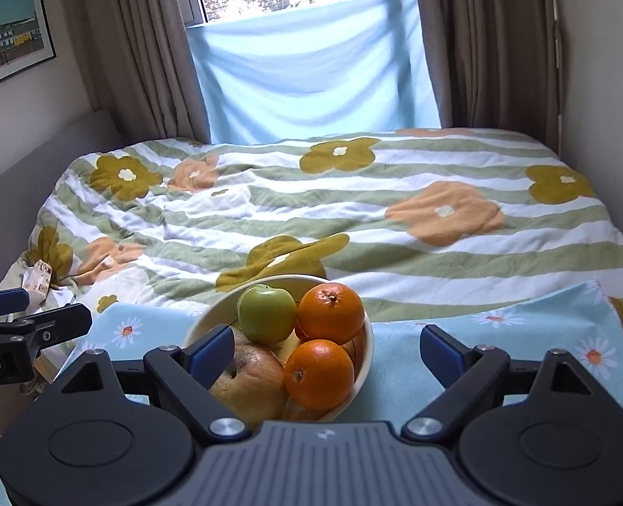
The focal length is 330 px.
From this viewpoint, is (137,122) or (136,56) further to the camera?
(137,122)

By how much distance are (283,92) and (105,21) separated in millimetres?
1018

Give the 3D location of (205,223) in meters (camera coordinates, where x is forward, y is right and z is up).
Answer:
(0.979, -0.319, 0.089)

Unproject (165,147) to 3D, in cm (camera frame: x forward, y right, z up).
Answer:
(145.1, -70.6, 50.3)

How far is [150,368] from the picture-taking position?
80 mm

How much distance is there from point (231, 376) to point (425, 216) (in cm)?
63.3

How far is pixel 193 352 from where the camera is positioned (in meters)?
0.102

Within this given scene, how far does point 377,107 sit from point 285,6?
65.4 cm

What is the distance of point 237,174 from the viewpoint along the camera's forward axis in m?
1.144

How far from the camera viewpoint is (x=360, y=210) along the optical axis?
2.797 feet

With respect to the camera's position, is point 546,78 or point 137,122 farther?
point 137,122

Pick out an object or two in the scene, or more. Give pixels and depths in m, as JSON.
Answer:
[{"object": "cream bowl", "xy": [365, 351], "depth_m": 0.287}, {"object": "brownish apple", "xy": [253, 385], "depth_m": 0.248}]

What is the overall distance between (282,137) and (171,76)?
64.4cm

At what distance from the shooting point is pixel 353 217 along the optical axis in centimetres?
83.4

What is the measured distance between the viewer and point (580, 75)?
2.485 feet

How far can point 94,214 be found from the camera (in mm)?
1055

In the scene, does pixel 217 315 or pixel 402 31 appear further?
pixel 402 31

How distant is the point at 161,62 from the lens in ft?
4.235
